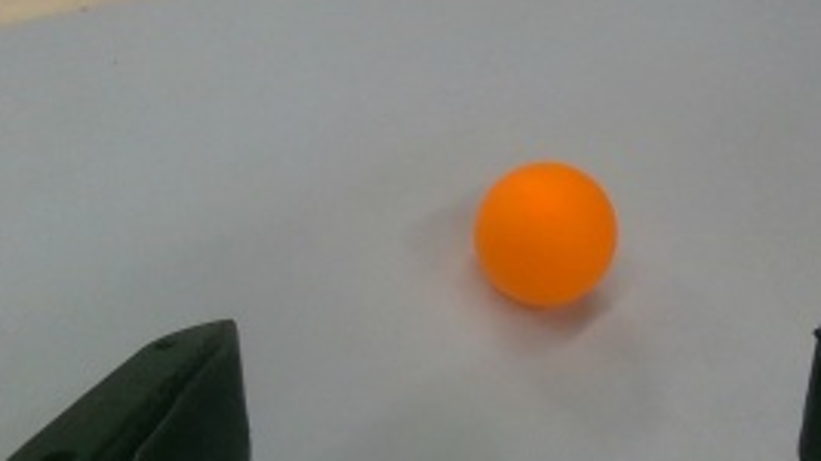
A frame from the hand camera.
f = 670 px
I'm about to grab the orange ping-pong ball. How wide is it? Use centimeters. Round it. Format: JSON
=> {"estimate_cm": 4}
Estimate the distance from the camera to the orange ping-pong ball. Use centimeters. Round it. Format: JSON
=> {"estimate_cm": 17}
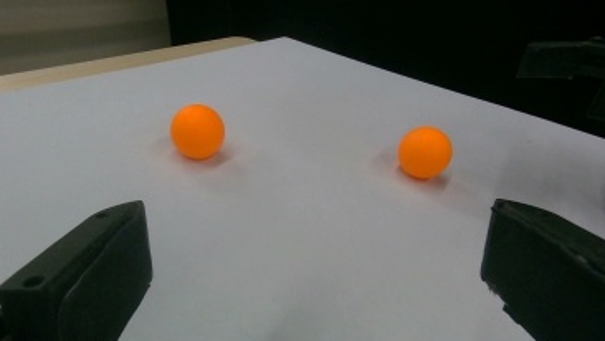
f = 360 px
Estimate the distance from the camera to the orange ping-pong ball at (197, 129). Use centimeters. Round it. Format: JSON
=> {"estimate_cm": 25}
